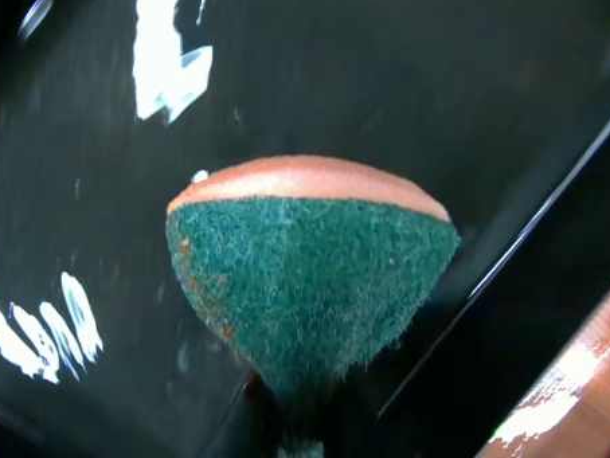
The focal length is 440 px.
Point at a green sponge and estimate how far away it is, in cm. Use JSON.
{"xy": [308, 271], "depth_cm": 6.8}
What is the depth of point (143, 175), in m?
0.139
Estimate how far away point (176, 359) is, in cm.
14.9
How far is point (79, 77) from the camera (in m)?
0.133
